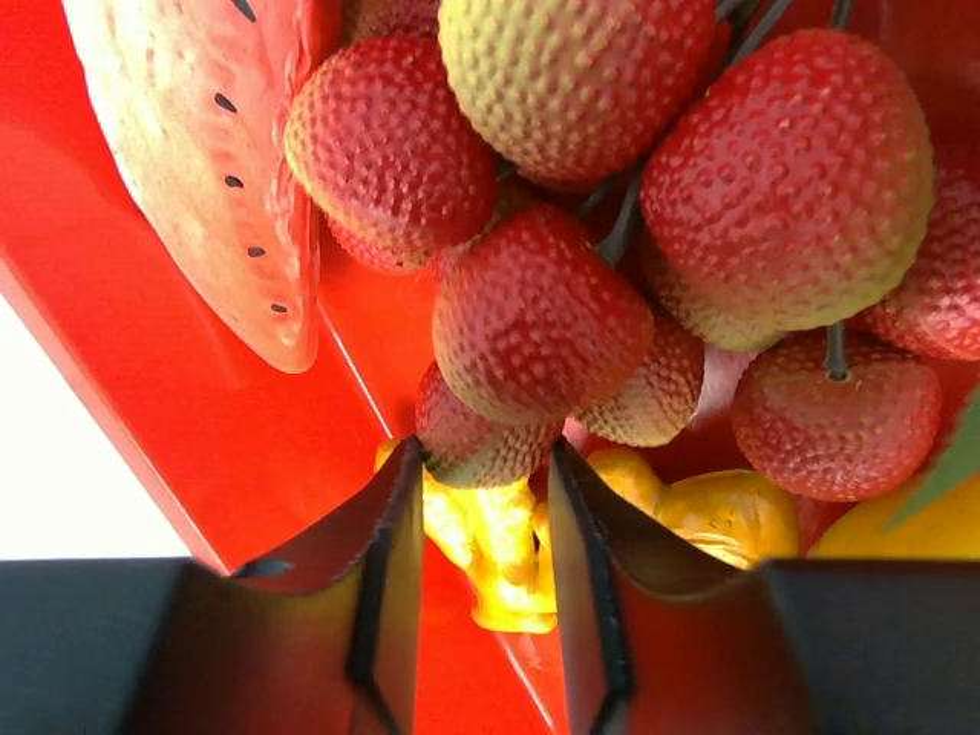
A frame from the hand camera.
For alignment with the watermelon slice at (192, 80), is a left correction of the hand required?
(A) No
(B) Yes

(B)

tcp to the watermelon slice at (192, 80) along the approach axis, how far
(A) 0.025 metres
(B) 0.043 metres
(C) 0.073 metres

(B)

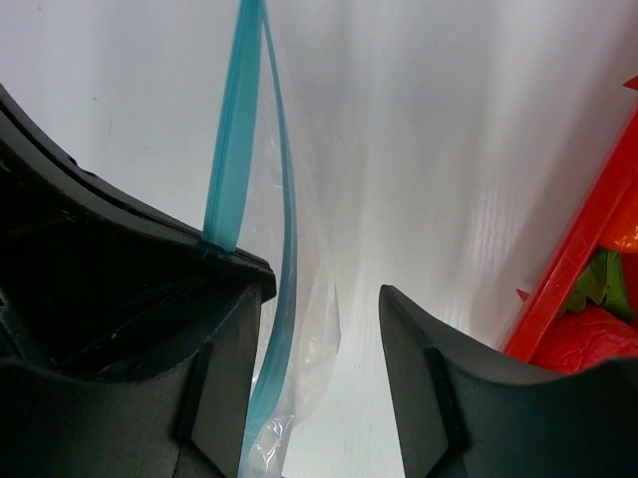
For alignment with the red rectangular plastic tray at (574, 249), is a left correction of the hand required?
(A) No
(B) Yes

(A)

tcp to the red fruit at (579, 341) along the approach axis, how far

0.019 metres

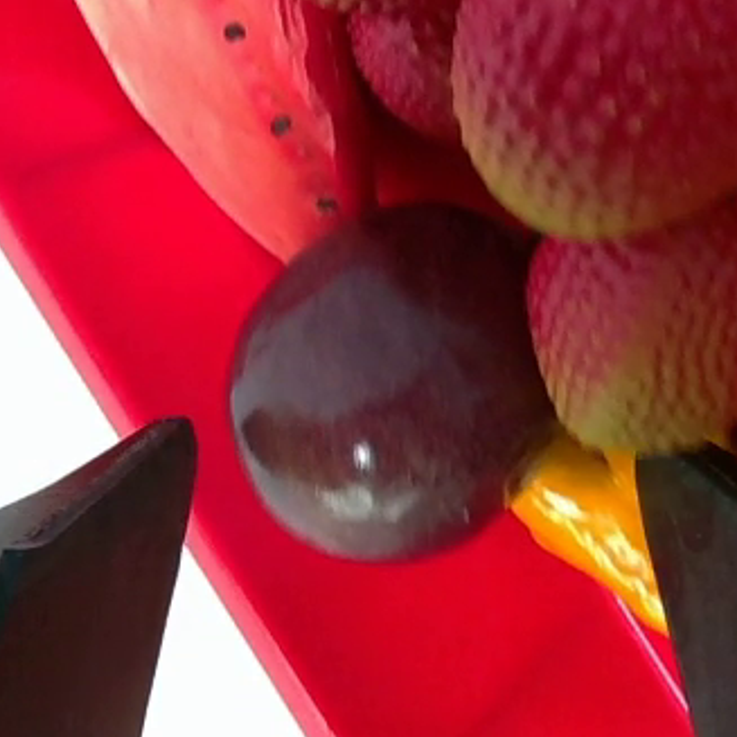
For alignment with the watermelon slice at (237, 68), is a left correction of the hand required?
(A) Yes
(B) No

(A)

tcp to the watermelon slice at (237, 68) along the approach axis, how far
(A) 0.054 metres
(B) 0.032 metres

(A)

